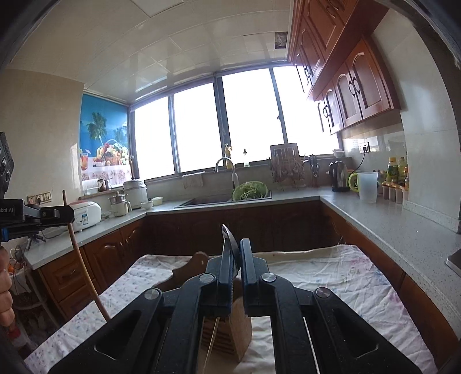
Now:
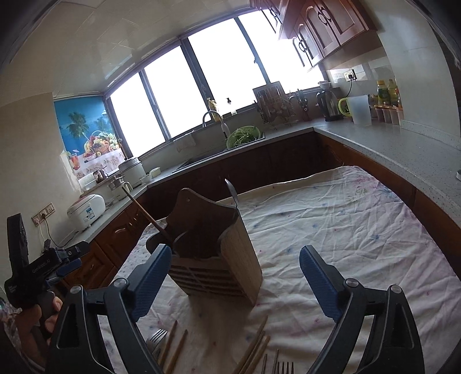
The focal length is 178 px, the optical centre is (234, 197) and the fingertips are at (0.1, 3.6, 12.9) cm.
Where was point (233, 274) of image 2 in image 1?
[232, 337]
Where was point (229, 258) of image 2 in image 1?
[233, 325]
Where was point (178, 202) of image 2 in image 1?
[191, 261]
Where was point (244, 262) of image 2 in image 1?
[242, 327]
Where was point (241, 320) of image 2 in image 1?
[226, 372]
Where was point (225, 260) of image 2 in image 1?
[230, 326]
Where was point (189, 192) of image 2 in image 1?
[203, 256]
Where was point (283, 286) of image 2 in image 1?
[269, 349]
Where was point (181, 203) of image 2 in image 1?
[195, 264]
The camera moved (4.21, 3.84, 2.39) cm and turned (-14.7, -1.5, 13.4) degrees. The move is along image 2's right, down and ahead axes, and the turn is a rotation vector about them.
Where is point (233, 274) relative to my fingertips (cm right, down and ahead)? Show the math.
Match in image 1: (232, 337)
Lens distortion: too large to triangulate
Depth ≈ 20.4 cm
Right of the camera ≈ -0.1 cm
Down from the camera ≈ 9.4 cm
From the fingertips = (right, down, depth) − fingertips = (-0.1, 9.4, 20.4) − (0.1, 3.6, 12.9) = (-0.2, 5.8, 7.5) cm
Between the fingers? no
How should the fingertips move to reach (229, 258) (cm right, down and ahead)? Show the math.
Match in image 1: (233, 325)
Lens distortion: too large to triangulate
Depth ≈ 20.0 cm
Right of the camera ≈ -0.6 cm
Down from the camera ≈ 7.2 cm
From the fingertips = (right, down, depth) − fingertips = (-0.6, 7.2, 20.0) − (0.1, 3.6, 12.9) = (-0.7, 3.6, 7.1) cm
Between the fingers? no
